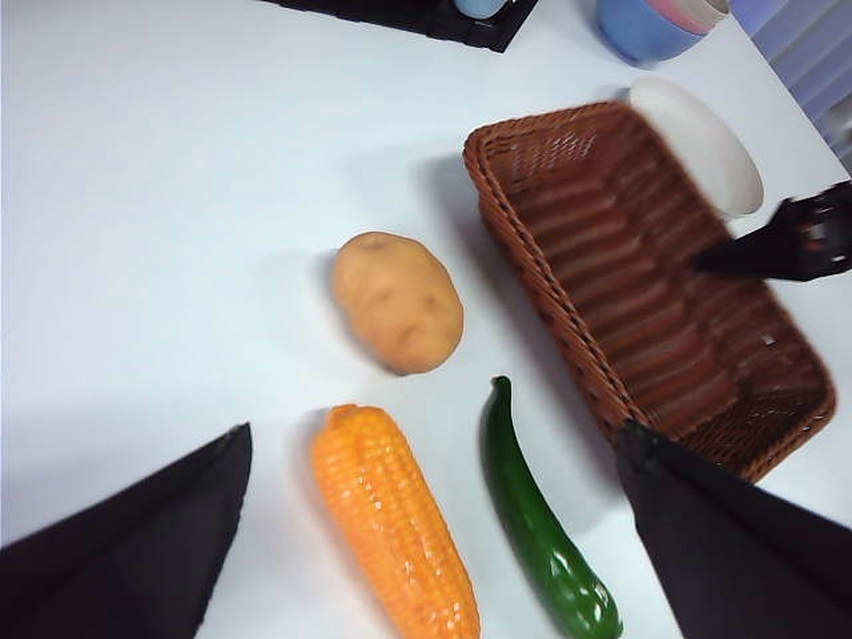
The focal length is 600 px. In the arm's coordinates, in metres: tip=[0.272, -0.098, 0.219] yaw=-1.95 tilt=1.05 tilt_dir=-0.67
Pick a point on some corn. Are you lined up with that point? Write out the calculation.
Corn: pixel (393, 526)
Spot straight below the gripper: (244, 608)
Offset right in the picture ~ 0.052 m
Offset up in the picture ~ 0.031 m
Picture right, in the arm's axes = (cos(yaw), sin(yaw)) = (cos(-1.95), sin(-1.95)) = (-0.370, -0.929)
Picture up, in the arm's axes = (-sin(yaw), cos(yaw)) = (0.929, -0.370)
Move = offset right * picture right + offset up * picture up = 0.052 * (-0.370, -0.929) + 0.031 * (0.929, -0.370) = (0.010, -0.060) m
New position = tip + move = (0.272, -0.098) + (0.010, -0.060) = (0.282, -0.158) m
Distance to move = sqrt(0.010**2 + (-0.060)**2) = 0.061 m
Lined up (within 0.02 m)? 0.061 >= 0.02, so no
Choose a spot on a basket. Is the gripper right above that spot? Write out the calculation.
Basket: pixel (639, 266)
Spot straight below the gripper: (244, 608)
Offset right in the picture ~ 0.270 m
Offset up in the picture ~ 0.278 m
Picture right, in the arm's axes = (cos(yaw), sin(yaw)) = (cos(-1.95), sin(-1.95)) = (-0.370, -0.929)
Picture up, in the arm's axes = (-sin(yaw), cos(yaw)) = (0.929, -0.370)
Move = offset right * picture right + offset up * picture up = 0.270 * (-0.370, -0.929) + 0.278 * (0.929, -0.370) = (0.158, -0.354) m
New position = tip + move = (0.272, -0.098) + (0.158, -0.354) = (0.430, -0.452) m
Distance to move = sqrt(0.158**2 + (-0.354)**2) = 0.388 m
Lined up (within 0.02 m)? 0.388 >= 0.02, so no
